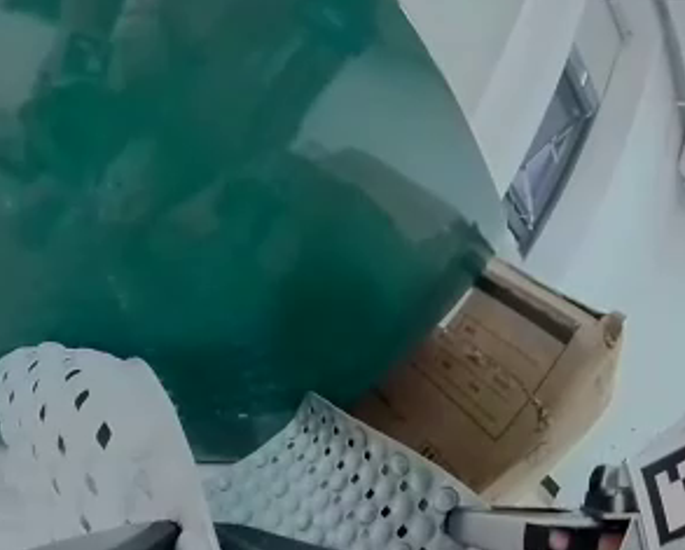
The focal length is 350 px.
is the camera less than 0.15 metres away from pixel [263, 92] no
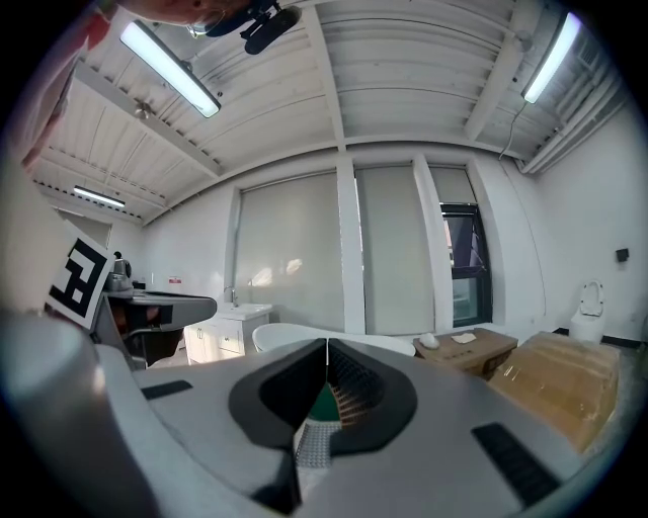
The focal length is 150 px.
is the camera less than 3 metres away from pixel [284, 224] yes
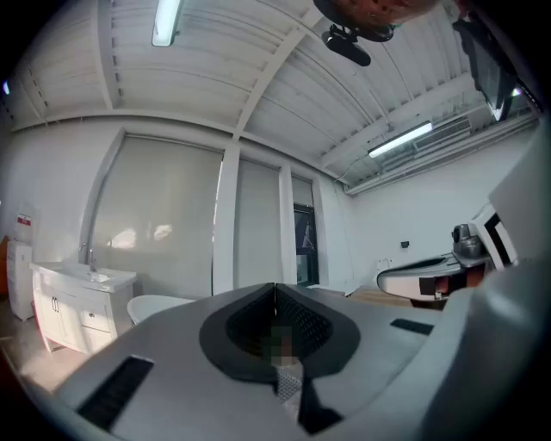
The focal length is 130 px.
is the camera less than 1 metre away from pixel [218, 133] no
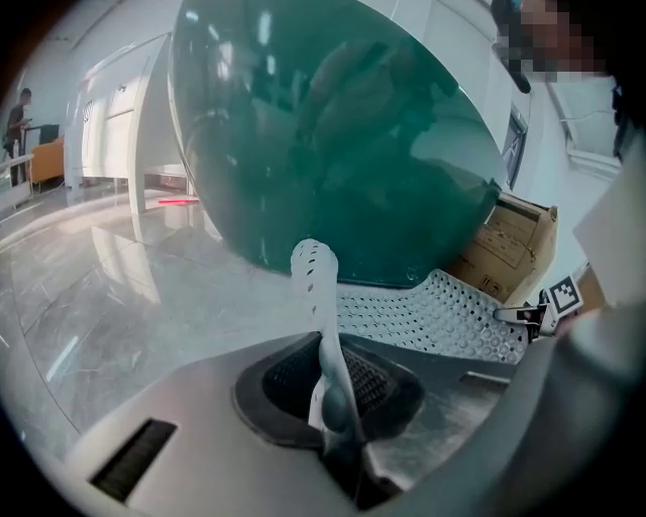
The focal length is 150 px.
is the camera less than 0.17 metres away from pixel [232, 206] no
